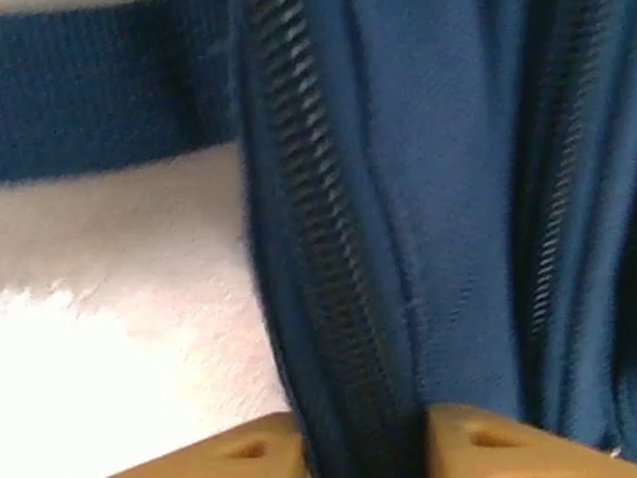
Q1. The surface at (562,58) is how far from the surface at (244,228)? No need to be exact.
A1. Approximately 6 cm

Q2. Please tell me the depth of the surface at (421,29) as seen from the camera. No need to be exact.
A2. Approximately 9 cm

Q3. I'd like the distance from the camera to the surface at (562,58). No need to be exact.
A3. Approximately 10 cm

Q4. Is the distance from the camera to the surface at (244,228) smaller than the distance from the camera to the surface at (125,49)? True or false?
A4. False

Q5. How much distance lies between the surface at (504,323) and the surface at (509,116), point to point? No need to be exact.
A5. Approximately 3 cm

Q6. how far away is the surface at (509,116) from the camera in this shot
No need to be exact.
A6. Approximately 11 cm

